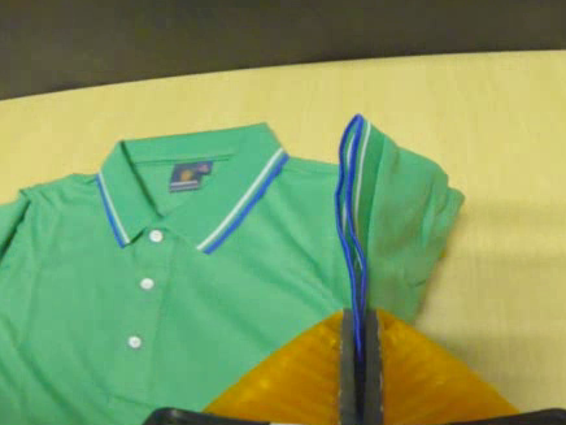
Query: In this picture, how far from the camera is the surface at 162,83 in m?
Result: 0.437
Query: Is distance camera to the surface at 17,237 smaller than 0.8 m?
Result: yep
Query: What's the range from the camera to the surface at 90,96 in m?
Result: 0.458
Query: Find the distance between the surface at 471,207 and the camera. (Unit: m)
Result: 0.262
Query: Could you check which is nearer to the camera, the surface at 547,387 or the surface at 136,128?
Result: surface at 547,387
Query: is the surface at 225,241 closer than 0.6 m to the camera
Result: yep
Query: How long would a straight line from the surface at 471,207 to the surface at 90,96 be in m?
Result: 0.442
